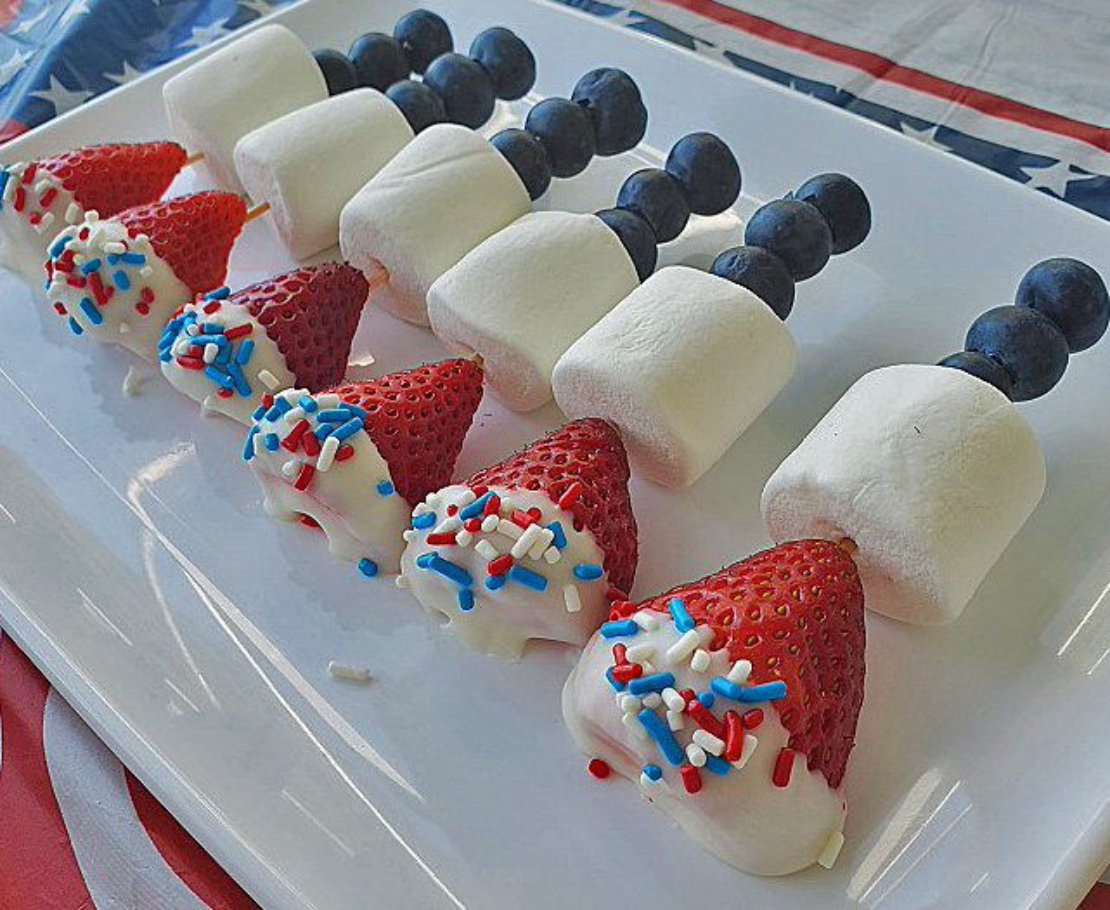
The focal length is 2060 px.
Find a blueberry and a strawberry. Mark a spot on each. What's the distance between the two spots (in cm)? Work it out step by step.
Blueberry: at (1022, 347), depth ≈ 25.5 cm
Strawberry: at (792, 638), depth ≈ 21.9 cm
Offset across the image ≈ 4.6 cm
Depth offset = 25.5 − 21.9 = 3.6 cm
Distance = √(offset across the image² + depth offset²) = √(4.6² + 3.6²) = 5.8 cm
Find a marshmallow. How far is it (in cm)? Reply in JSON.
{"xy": [911, 486], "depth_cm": 23.4}
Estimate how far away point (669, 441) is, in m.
0.251
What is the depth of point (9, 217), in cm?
28.8
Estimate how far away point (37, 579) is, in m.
0.254
